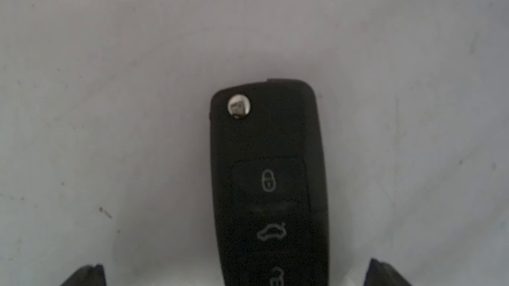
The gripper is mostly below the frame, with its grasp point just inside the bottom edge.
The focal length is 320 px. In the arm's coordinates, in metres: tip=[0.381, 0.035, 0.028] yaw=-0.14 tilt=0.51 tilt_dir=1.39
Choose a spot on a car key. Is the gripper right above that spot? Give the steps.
Car key: at (267, 197)
Going straight down, the gripper lands at: (236, 284)
Gap right in the picture ≈ 0.009 m
Gap up in the picture ≈ 0.025 m
Picture right, in the arm's axes = (cos(yaw), sin(yaw)) = (cos(-0.14), sin(-0.14)) = (0.990, -0.140)
Picture up, in the arm's axes = (-sin(yaw), cos(yaw)) = (0.140, 0.990)
Move = gap right × picture right + gap up × picture up = 0.009 × (0.990, -0.140) + 0.025 × (0.140, 0.990) = (0.012, 0.023) m
Target = tip + move = (0.381, 0.035) + (0.012, 0.023) = (0.393, 0.058) m
Distance to move = √(0.012² + 0.023²) = 0.026 m
Lined up (within 0.02 m)? 0.026 ≥ 0.02, so no
